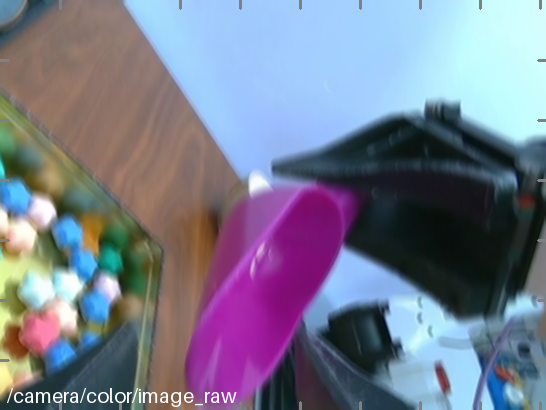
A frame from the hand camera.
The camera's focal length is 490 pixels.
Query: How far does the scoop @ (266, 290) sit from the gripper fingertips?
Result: 77 millimeters
